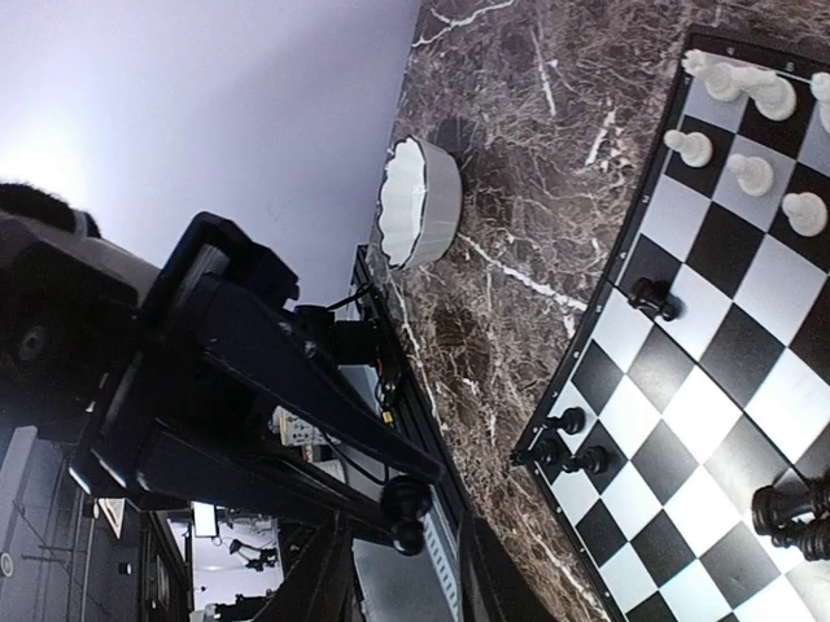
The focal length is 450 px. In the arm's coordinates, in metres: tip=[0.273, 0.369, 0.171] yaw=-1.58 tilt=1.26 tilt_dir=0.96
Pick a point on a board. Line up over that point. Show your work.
Board: pixel (704, 404)
Going straight down, the gripper lands at: (726, 450)
Gap right in the picture ≈ -0.012 m
Gap up in the picture ≈ 0.019 m
Picture right, in the arm's axes = (cos(yaw), sin(yaw)) = (cos(-1.58), sin(-1.58)) = (-0.009, -1.000)
Picture up, in the arm's axes = (-sin(yaw), cos(yaw)) = (1.000, -0.009)
Move = gap right × picture right + gap up × picture up = -0.012 × (-0.009, -1.000) + 0.019 × (1.000, -0.009) = (0.019, 0.012) m
Goal = tip + move = (0.273, 0.369) + (0.019, 0.012) = (0.292, 0.381) m
Distance to move = √(0.019² + 0.012²) = 0.022 m
Lined up before moving (within 0.02 m)? 0.022 ≥ 0.02, so no
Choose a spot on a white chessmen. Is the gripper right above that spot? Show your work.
White chessmen: pixel (693, 145)
Going straight down, the gripper lands at: (726, 450)
Gap right in the picture ≈ 0.003 m
Gap up in the picture ≈ 0.129 m
Picture right, in the arm's axes = (cos(yaw), sin(yaw)) = (cos(-1.58), sin(-1.58)) = (-0.009, -1.000)
Picture up, in the arm's axes = (-sin(yaw), cos(yaw)) = (1.000, -0.009)
Move = gap right × picture right + gap up × picture up = 0.003 × (-0.009, -1.000) + 0.129 × (1.000, -0.009) = (0.129, -0.004) m
Goal = tip + move = (0.273, 0.369) + (0.129, -0.004) = (0.402, 0.365) m
Distance to move = √(0.129² + (-0.004)²) = 0.129 m
Lined up (within 0.02 m)? 0.129 ≥ 0.02, so no
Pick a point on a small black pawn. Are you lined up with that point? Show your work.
Small black pawn: pixel (650, 294)
Going straight down, the gripper lands at: (726, 450)
Gap right in the picture ≈ -0.039 m
Gap up in the picture ≈ 0.070 m
Picture right, in the arm's axes = (cos(yaw), sin(yaw)) = (cos(-1.58), sin(-1.58)) = (-0.009, -1.000)
Picture up, in the arm's axes = (-sin(yaw), cos(yaw)) = (1.000, -0.009)
Move = gap right × picture right + gap up × picture up = -0.039 × (-0.009, -1.000) + 0.070 × (1.000, -0.009) = (0.070, 0.038) m
Goal = tip + move = (0.273, 0.369) + (0.070, 0.038) = (0.343, 0.407) m
Distance to move = √(0.070² + 0.038²) = 0.080 m
Lined up (within 0.02 m)? 0.080 ≥ 0.02, so no
